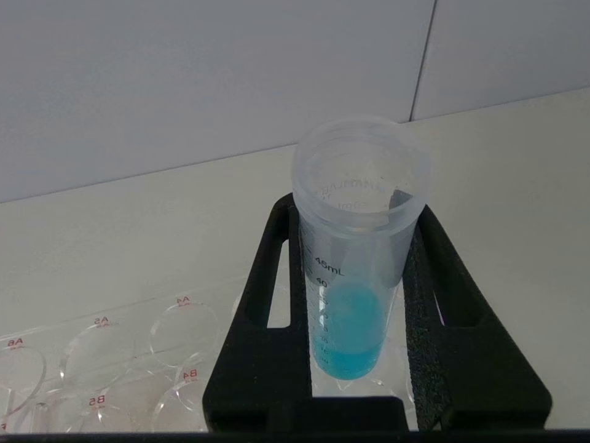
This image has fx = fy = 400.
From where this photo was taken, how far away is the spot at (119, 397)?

23.8 cm

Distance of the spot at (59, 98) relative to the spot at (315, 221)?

26.5 cm

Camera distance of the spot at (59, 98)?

28.5 cm

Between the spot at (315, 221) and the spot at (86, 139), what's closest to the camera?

The spot at (315, 221)

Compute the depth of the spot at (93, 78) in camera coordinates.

27.9 cm

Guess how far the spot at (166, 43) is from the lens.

27.2 cm

